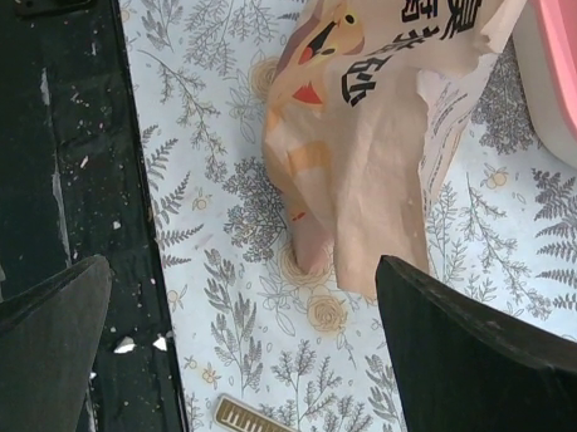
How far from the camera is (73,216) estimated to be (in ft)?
1.23

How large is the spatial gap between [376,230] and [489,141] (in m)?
0.23

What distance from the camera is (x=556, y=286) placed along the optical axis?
0.39 m

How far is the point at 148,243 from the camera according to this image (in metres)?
0.38

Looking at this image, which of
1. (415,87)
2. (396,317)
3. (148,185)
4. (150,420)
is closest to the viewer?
(396,317)

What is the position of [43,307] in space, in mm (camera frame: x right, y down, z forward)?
(-50, 19, 98)

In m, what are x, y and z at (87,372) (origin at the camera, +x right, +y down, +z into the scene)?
(-0.052, 0.040, 0.123)

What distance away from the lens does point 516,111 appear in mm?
406

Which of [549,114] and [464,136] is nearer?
[549,114]

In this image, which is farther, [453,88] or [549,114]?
[549,114]

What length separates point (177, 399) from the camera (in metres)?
0.36

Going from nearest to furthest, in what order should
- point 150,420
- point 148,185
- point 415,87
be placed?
1. point 415,87
2. point 150,420
3. point 148,185

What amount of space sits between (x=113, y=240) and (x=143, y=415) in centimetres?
13.2

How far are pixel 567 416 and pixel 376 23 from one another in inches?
9.07

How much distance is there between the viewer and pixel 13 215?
1.209ft

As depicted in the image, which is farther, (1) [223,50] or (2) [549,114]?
(1) [223,50]

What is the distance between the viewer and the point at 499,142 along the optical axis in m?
0.40

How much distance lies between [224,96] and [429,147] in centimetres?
21.8

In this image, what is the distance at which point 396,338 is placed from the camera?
5.20 inches

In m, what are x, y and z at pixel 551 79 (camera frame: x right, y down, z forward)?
(0.169, -0.089, 0.330)

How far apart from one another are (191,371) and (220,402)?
3.1cm

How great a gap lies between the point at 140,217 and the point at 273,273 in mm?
112

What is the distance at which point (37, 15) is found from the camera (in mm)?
393
